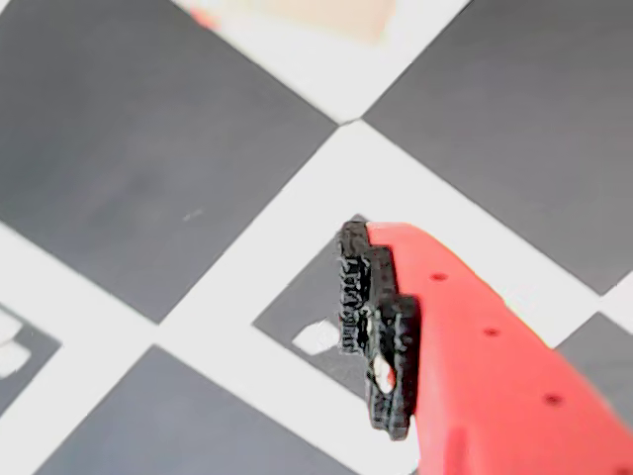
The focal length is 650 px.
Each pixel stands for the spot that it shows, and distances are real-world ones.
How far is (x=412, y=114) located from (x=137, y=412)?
0.104 m

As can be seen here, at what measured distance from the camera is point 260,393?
0.163 metres

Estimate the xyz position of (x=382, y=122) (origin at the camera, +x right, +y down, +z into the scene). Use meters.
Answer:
(0.009, -0.023, 0.132)

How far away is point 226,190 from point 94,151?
0.097ft

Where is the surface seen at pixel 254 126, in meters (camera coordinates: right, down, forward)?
(-0.017, -0.022, 0.133)

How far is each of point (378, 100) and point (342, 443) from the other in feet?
0.301

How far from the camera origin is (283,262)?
146 millimetres

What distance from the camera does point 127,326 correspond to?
0.506 feet

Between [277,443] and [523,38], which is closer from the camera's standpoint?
[523,38]

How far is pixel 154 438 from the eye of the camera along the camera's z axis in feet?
0.559

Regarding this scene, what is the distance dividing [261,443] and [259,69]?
0.098m

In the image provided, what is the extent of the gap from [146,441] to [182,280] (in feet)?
0.174

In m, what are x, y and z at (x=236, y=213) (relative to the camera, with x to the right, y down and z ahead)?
(-0.022, -0.004, 0.141)

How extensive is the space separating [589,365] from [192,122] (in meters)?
0.112

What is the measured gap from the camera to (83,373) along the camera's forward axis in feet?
0.528

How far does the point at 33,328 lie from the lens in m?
0.154

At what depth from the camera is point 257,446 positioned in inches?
6.72

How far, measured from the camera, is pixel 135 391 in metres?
0.163

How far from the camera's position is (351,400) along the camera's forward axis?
16.3cm
